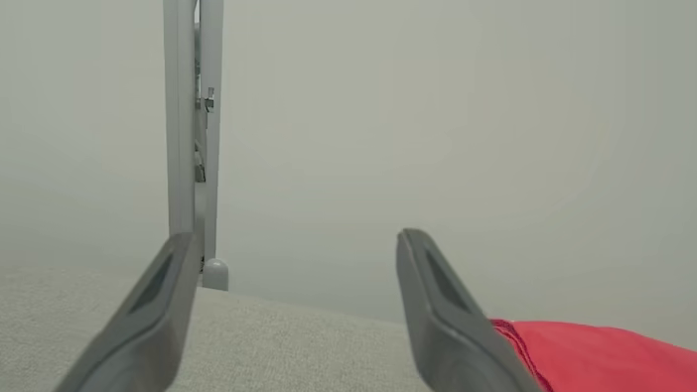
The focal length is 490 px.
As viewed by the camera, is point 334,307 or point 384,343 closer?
point 384,343

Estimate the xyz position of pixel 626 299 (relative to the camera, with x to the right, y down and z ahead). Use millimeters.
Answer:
(365, 138, 686)

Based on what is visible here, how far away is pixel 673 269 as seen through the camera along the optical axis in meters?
0.67

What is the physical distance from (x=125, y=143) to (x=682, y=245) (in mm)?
754

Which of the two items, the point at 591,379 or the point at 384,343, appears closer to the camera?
the point at 591,379

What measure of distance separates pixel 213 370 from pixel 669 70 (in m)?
0.59

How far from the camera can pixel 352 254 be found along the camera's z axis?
712 mm

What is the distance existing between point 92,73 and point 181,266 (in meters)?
0.67

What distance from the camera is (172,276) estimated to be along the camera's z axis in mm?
89

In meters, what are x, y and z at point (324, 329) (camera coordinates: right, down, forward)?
(-0.022, 0.116, 0.421)

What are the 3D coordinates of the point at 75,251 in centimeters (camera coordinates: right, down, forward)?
(-44.0, 9.0, 73.9)

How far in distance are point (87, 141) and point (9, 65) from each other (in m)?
0.15

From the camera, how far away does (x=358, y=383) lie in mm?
352

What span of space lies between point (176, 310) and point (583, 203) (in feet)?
2.14

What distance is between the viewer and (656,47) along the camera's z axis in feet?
1.92

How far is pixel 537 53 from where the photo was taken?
0.60 meters

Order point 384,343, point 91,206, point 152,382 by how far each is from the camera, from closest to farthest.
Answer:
point 152,382
point 384,343
point 91,206

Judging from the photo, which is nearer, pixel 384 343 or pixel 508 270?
pixel 384 343

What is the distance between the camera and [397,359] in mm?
394

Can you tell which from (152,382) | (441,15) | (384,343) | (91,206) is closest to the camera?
(152,382)

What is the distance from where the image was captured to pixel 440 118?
2.084 feet

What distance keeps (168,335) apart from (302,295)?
0.68 m

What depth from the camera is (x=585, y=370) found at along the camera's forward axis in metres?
0.29
